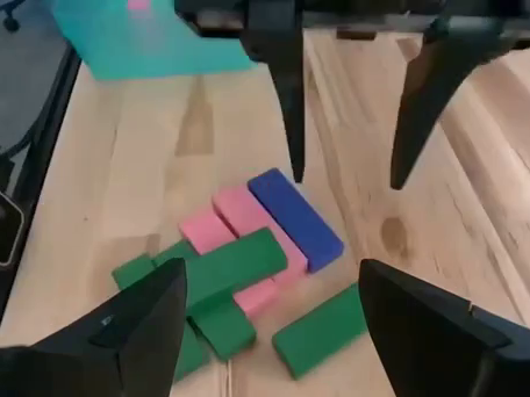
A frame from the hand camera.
<question>Moving the center of a region of interest from the pink block at (241,209) over to the green block at (321,332), is the horizontal move to the right or left? Answer in JSON.</question>
<answer>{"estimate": "right"}</answer>
<question>If this photo were mirrored horizontally, would the green block at (321,332) appear to the left or right of the pink block at (241,209)? Answer in JSON.</question>
<answer>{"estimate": "left"}</answer>
